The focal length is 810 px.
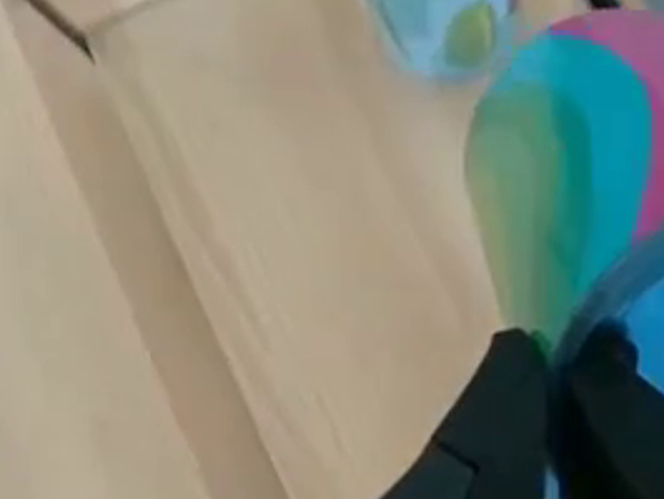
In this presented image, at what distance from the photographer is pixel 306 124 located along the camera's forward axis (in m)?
0.34

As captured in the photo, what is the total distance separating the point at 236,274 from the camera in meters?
0.34

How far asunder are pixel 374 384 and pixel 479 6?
0.15 m

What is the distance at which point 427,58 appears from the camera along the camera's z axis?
12.51 inches

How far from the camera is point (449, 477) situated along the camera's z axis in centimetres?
6.6

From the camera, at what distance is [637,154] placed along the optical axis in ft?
0.36

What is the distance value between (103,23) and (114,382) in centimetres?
15.7

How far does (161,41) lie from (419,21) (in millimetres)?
129

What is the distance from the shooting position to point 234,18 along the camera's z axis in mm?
357

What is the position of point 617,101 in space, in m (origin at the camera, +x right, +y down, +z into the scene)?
(0.045, -0.024, 0.123)

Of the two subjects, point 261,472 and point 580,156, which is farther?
point 261,472

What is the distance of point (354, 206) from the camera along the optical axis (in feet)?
1.09

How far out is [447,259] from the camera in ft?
1.06

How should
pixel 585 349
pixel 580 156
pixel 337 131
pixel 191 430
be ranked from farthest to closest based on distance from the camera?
pixel 191 430 > pixel 337 131 > pixel 580 156 > pixel 585 349

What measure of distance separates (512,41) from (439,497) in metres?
0.29

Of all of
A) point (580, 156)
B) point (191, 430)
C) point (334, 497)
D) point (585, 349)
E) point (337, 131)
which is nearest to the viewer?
point (585, 349)

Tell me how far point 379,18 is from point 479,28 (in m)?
0.04

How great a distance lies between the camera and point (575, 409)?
0.269 feet

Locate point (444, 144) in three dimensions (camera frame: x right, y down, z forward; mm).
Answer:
(47, -43, 331)

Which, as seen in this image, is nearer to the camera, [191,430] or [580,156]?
[580,156]

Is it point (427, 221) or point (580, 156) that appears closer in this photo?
point (580, 156)

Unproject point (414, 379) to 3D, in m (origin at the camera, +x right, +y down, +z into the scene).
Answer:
(0.033, 0.051, 0.316)
